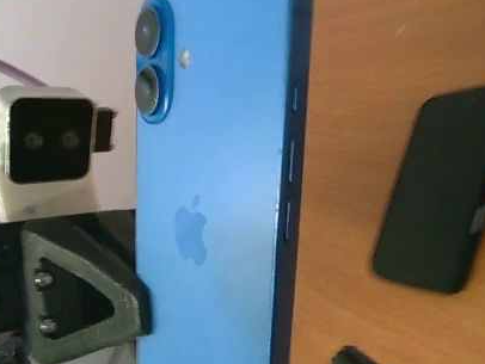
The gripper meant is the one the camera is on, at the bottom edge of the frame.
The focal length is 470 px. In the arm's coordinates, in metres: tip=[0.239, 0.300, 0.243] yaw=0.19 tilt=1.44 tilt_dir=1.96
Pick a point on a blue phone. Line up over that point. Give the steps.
Blue phone: at (225, 35)
Going straight down, the gripper lands: right of the picture
Offset right in the picture ≈ 0.041 m, ignoring height (the point only appears left of the landing spot because of the viewpoint)
Offset up in the picture ≈ 0.066 m
Picture right, in the arm's axes = (cos(yaw), sin(yaw)) = (cos(0.19), sin(0.19)) = (0.982, 0.189)
Picture up, in the arm's axes = (-sin(yaw), cos(yaw)) = (-0.189, 0.982)
Move = offset right × picture right + offset up × picture up = 0.041 × (0.982, 0.189) + 0.066 × (-0.189, 0.982) = (0.028, 0.073) m
New position = tip + move = (0.239, 0.300) + (0.028, 0.073) = (0.267, 0.373) m
Length of the move = √(0.028² + 0.073²) = 0.078 m
Already lined up (within 0.02 m)? 0.078 ≥ 0.02, so no
